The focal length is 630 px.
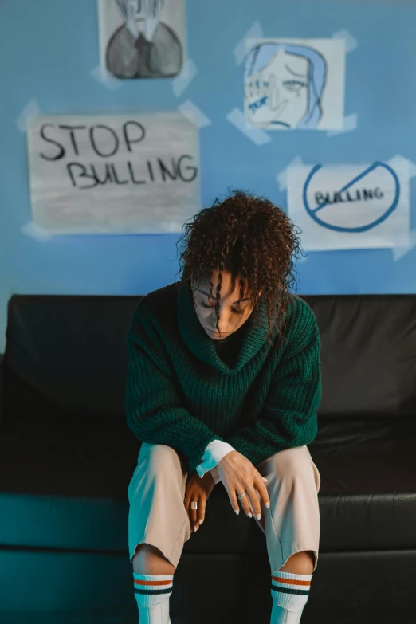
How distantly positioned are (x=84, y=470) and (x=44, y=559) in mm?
208

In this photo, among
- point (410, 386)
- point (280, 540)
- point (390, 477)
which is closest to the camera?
point (280, 540)

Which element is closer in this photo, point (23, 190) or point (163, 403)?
point (163, 403)

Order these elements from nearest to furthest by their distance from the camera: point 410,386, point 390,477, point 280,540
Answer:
1. point 280,540
2. point 390,477
3. point 410,386

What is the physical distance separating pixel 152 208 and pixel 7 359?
668 mm

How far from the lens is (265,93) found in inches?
79.9

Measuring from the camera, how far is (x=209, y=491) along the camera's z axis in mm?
1341

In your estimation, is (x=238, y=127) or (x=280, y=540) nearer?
(x=280, y=540)

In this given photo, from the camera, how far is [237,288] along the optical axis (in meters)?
1.21

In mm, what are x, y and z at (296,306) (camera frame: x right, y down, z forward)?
(201, -13, 1420)

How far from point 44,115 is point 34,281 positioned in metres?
0.54

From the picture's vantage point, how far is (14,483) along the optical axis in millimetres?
1416

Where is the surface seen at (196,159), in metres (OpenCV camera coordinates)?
(-0.04, -0.50, 2.06)

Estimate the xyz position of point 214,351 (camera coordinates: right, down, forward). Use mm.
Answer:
(15, 86, 1349)

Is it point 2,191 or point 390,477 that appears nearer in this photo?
point 390,477

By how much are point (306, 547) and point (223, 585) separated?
31 cm

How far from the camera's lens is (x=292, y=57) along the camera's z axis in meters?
2.02

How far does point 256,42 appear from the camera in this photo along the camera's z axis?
2000 millimetres

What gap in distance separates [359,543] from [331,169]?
1.21 metres

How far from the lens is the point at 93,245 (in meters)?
2.10

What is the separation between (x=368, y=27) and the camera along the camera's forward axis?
6.60ft

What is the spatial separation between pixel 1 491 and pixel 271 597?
0.65 meters

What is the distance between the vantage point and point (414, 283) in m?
2.17
